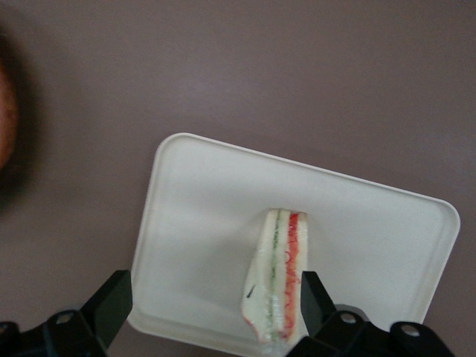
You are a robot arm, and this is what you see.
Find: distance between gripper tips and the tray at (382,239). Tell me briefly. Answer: Straight-line range from the fingertips to the tray: 0.272 m.
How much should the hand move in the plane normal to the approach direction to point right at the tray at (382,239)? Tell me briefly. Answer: Shift 0.191 m right and 0.051 m down.
